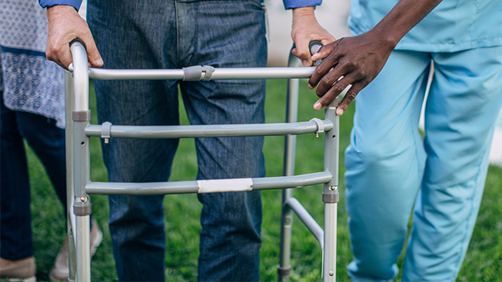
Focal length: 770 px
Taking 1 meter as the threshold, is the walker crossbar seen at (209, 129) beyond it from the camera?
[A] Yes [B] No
A
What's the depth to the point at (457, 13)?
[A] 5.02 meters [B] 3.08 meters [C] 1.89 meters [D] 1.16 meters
C
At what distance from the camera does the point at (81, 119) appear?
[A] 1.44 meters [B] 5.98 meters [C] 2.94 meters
A
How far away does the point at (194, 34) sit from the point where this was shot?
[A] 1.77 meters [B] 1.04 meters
A
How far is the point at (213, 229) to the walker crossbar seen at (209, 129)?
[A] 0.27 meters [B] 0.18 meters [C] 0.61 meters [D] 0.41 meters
D
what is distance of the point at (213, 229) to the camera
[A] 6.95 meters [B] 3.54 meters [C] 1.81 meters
C
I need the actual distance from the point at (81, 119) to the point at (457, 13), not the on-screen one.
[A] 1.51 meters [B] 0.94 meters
B
